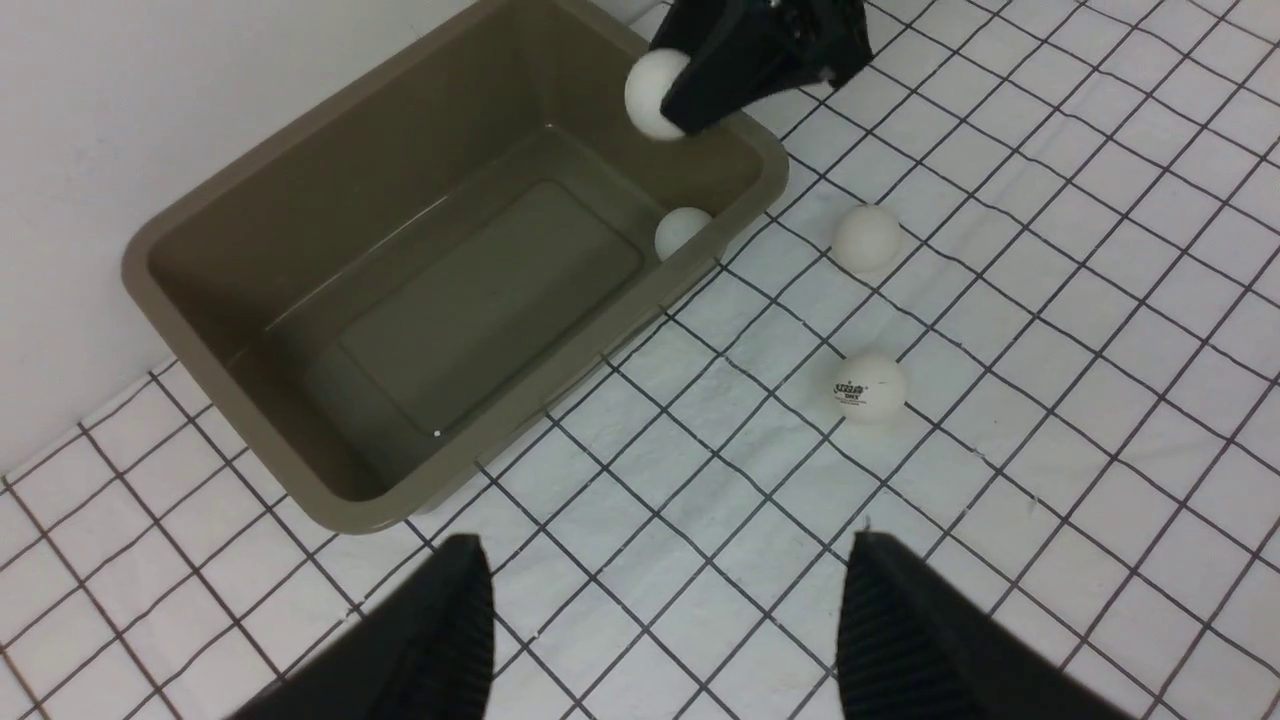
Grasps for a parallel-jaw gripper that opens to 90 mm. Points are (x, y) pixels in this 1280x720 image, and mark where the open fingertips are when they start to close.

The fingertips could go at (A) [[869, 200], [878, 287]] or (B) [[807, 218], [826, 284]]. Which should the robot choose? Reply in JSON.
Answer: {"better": "A", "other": "misses"}

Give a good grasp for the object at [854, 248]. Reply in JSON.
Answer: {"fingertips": [[859, 203], [873, 283]]}

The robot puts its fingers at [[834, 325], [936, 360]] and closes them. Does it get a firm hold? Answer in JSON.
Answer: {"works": false, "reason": "misses"}

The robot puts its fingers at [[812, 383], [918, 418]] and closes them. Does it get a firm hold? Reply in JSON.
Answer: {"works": true}

